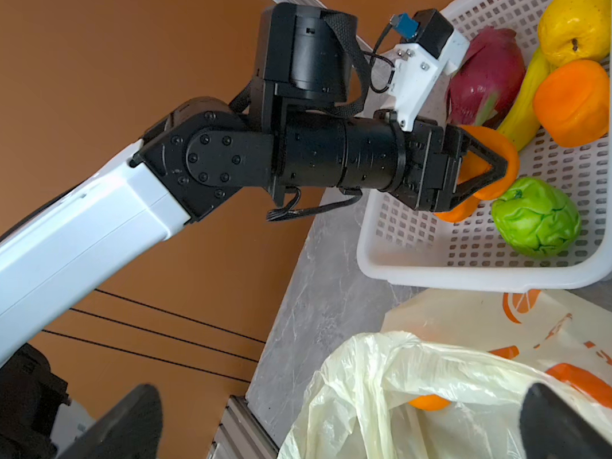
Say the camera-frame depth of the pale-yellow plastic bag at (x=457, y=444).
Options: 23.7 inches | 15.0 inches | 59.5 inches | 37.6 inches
15.0 inches
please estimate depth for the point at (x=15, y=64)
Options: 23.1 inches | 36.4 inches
23.1 inches
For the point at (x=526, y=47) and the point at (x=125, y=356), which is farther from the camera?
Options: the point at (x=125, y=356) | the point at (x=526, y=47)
the point at (x=125, y=356)
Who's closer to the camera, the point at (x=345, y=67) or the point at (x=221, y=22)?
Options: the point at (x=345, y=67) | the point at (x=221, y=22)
the point at (x=345, y=67)
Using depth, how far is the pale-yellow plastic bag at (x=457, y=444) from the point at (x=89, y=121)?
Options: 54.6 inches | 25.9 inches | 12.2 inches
25.9 inches
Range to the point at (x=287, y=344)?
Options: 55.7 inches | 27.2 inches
27.2 inches
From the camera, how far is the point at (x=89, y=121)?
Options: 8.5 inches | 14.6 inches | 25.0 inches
25.0 inches
